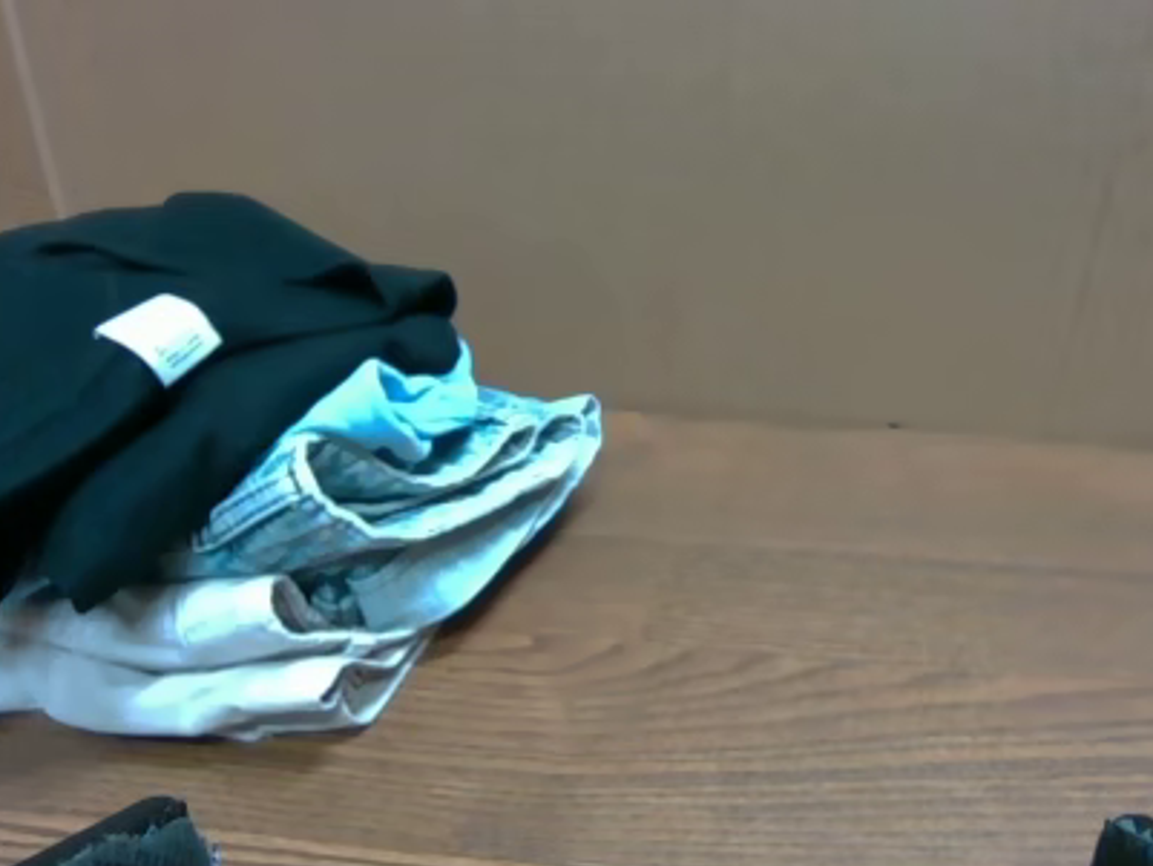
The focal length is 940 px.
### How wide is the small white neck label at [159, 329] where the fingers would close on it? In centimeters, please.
2.8 cm

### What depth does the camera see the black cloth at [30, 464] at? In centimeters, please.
28.1 cm

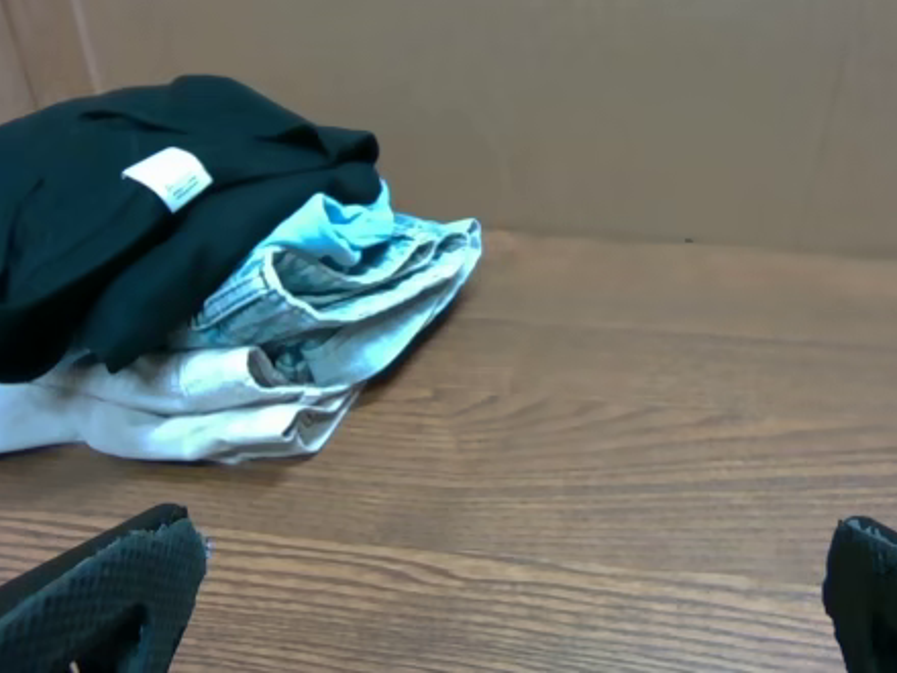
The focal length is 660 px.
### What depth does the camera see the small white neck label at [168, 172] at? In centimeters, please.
31.5 cm

